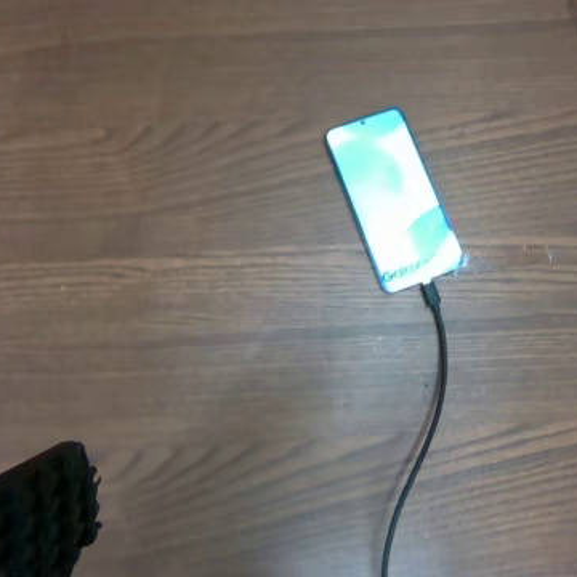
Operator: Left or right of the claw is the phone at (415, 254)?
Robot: The answer is right.
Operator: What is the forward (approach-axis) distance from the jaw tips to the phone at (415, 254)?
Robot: Around 34.7 cm forward.
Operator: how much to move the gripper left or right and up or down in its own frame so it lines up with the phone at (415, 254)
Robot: Move the gripper 6.2 cm right and 9.9 cm down.
